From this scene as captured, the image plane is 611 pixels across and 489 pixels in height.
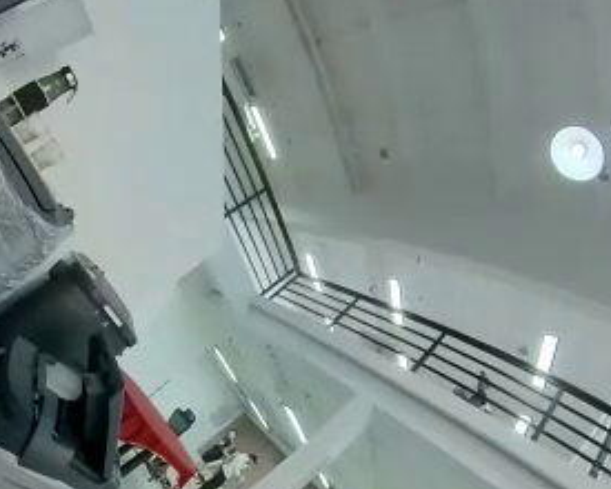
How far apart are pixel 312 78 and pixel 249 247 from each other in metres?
3.446

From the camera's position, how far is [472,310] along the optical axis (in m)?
6.093

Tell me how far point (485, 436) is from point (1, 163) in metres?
3.305

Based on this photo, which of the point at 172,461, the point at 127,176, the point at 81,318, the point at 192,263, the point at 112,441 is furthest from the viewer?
the point at 192,263

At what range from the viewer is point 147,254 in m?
2.268

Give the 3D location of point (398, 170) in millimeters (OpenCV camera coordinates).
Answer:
(1609, -1295, 6169)

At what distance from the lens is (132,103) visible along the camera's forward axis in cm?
206.9

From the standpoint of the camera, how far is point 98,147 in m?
1.949

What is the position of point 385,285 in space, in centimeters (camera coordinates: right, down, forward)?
(177.3, 85.8, 766.2)

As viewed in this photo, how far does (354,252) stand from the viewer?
803.7cm

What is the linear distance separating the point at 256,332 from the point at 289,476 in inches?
88.62

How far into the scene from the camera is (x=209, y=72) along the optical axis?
2.439 m

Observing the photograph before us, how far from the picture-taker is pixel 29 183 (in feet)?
1.902

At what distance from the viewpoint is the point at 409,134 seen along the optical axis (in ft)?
18.727

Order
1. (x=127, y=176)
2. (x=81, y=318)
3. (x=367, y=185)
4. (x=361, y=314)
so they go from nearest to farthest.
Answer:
(x=81, y=318) < (x=127, y=176) < (x=361, y=314) < (x=367, y=185)

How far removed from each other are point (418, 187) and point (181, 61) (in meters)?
4.642

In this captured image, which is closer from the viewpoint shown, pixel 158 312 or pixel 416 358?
pixel 416 358

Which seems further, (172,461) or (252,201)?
(252,201)

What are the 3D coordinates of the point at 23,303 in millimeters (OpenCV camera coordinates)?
(-1254, 197, 1158)

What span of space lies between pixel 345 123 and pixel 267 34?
222.5 centimetres

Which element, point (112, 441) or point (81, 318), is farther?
point (81, 318)

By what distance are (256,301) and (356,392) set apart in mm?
2197

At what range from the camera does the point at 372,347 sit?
4225 millimetres
